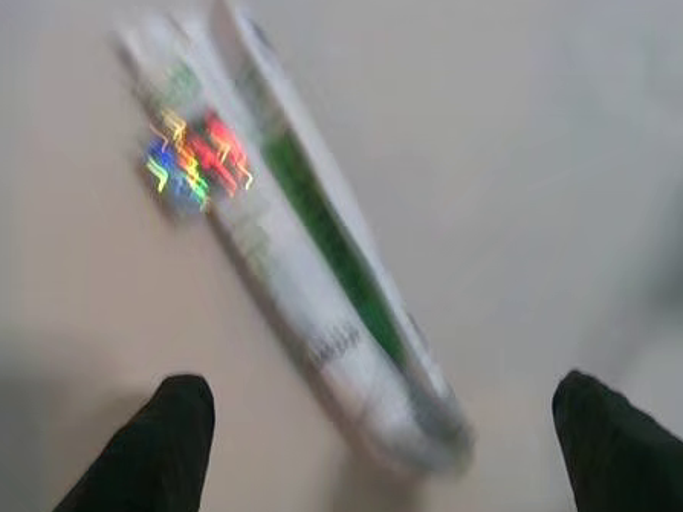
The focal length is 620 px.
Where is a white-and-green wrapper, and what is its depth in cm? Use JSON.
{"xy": [289, 223], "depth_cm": 15.4}
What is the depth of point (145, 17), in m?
0.163
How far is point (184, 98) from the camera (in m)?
0.158
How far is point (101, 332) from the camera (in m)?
0.139
